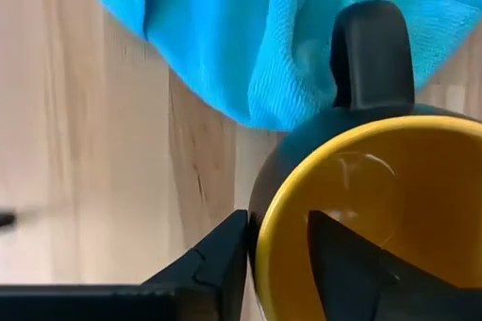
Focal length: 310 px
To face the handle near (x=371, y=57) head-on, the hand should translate 2.6 cm right and 5.7 cm up.
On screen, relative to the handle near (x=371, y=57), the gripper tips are lower.
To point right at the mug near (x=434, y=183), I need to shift 6.6 cm right and 0.7 cm up.
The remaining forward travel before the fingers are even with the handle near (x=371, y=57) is 0.5 cm.
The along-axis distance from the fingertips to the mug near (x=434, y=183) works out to 2.4 cm.
